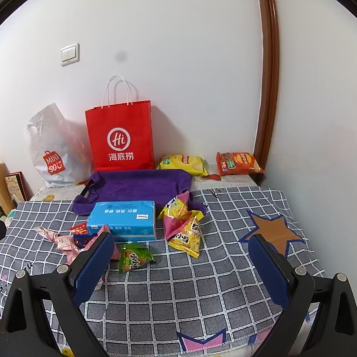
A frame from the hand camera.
**Which of the orange crisp bag at (238,163) and the green snack packet at (133,256) is at the greater distance from the camera?
A: the orange crisp bag
B: the green snack packet**
A

**From the camera's point of view, is the point at (239,303) or the yellow crisp bag at (182,163) farther away?
A: the point at (239,303)
B: the yellow crisp bag at (182,163)**
B

**Is it the worktop at (232,179) or the point at (270,254) that's closer to the camera?
A: the point at (270,254)
B: the worktop at (232,179)**
A

**The point at (318,227) is how far from the camera?
A: 0.257 m
B: 0.371 m**
B

**Distance of the point at (265,158) from the lens?
A: 0.687 m
B: 0.321 m
C: 0.470 m
D: 1.005 m**
A

